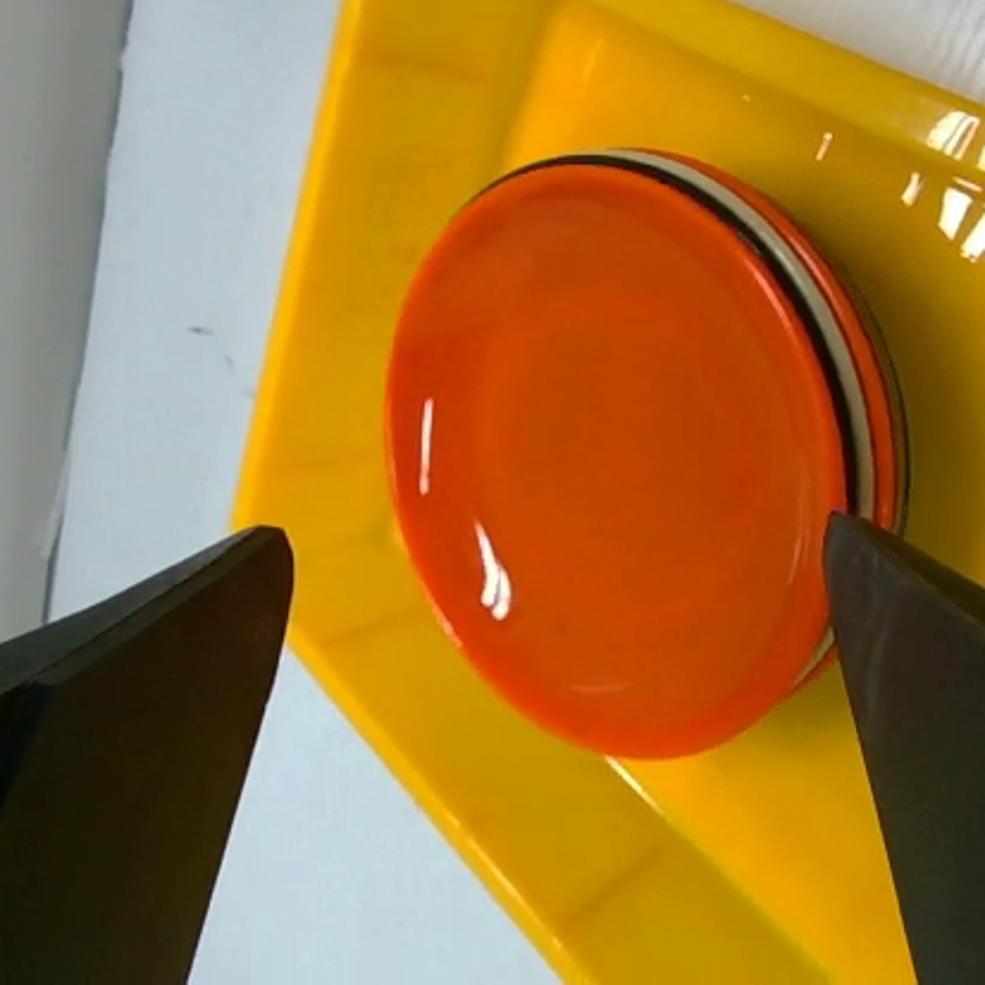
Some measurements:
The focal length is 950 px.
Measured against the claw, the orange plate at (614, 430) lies right.
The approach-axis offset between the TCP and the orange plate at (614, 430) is 74 millimetres.
